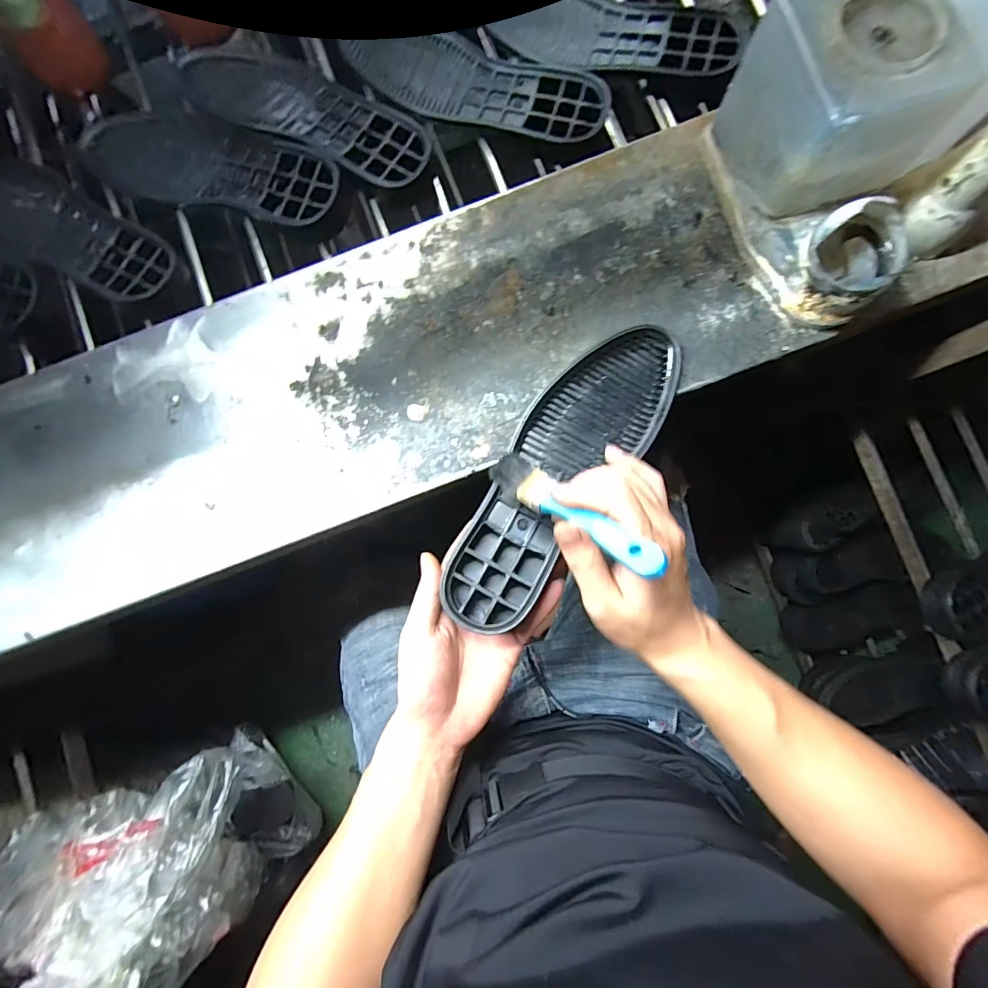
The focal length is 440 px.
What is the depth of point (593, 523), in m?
0.30
